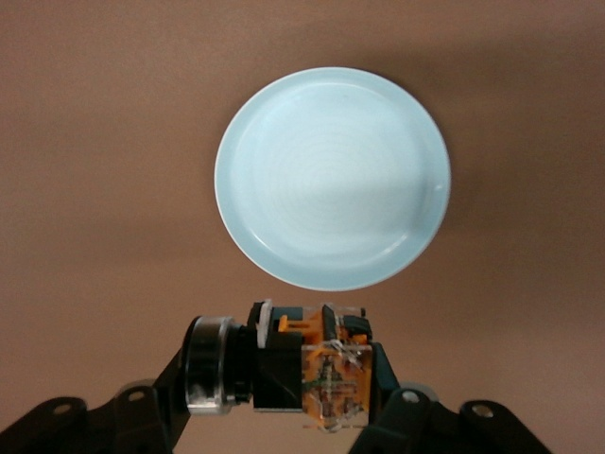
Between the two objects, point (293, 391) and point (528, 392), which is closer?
point (293, 391)

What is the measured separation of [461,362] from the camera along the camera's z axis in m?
0.381

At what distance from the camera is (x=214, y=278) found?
36.0 centimetres

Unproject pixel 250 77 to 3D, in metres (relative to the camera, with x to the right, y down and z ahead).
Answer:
(-0.042, -0.117, 0.278)

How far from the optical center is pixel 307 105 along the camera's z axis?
0.279 metres

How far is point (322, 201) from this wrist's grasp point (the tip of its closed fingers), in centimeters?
17.3

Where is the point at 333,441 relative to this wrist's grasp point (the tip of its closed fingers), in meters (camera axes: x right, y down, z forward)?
(0.045, 0.199, 0.289)

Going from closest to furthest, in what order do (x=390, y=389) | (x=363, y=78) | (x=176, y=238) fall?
(x=390, y=389)
(x=363, y=78)
(x=176, y=238)

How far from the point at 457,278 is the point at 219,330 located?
10.65 inches

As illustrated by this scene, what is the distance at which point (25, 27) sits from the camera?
0.275m

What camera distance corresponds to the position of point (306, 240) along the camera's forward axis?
1.080ft

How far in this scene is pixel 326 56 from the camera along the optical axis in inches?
10.54

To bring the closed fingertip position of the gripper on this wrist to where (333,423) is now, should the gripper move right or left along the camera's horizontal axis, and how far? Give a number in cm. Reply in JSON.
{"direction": "right", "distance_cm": 2.0}

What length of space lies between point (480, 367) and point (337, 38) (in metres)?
0.346

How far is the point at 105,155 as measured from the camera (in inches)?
12.35

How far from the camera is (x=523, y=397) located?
39.5cm

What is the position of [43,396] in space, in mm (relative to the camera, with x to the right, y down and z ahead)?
(-332, 210, 461)

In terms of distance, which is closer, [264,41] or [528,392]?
[264,41]

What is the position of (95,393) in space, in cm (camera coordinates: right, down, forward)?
(-26.1, 20.2, 45.0)

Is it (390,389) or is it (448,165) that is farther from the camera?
(448,165)

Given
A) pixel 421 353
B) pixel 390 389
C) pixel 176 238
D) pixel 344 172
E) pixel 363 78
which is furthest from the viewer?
pixel 421 353

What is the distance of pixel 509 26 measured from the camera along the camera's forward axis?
0.821 feet

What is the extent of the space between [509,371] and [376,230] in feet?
0.723

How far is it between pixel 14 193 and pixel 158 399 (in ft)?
1.078

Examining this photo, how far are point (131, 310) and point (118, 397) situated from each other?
305 millimetres

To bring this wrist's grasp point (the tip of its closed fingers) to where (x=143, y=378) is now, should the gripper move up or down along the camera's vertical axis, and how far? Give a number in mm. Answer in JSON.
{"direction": "down", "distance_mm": 113}

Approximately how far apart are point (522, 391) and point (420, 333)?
0.139m
